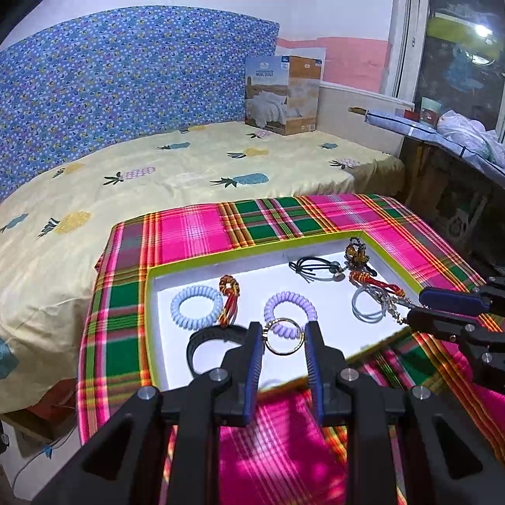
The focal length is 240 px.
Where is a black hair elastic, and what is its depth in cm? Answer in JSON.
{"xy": [305, 265], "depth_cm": 29.0}
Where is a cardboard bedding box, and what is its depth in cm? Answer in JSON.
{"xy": [282, 88], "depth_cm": 106.8}
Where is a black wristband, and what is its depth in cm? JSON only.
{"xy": [234, 333], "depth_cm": 19.6}
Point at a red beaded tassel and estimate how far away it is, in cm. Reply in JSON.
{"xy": [228, 284], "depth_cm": 25.7}
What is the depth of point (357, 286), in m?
0.278
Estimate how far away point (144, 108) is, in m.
0.900
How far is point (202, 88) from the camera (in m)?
1.055
